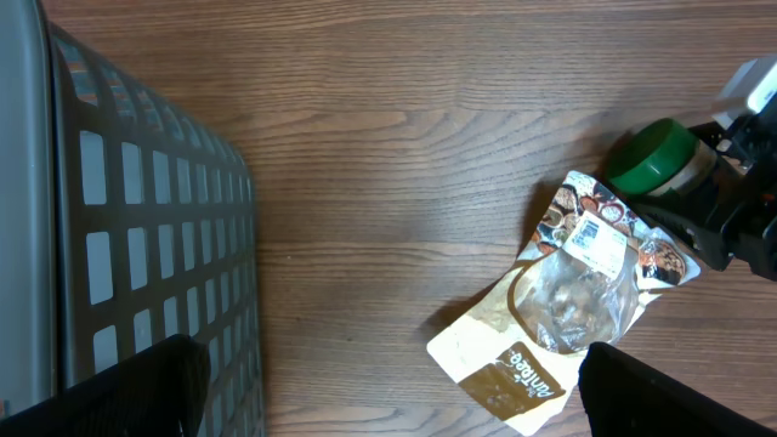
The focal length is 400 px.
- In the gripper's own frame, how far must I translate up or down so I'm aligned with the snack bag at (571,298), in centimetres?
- down by 13.5 cm
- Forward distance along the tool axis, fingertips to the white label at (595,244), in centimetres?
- ~20.8 cm
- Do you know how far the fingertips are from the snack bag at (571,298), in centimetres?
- ~28.8 cm
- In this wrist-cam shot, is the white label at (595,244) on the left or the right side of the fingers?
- right
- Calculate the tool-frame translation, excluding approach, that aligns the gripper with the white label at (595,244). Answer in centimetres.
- right by 16.7 cm and down by 8.6 cm
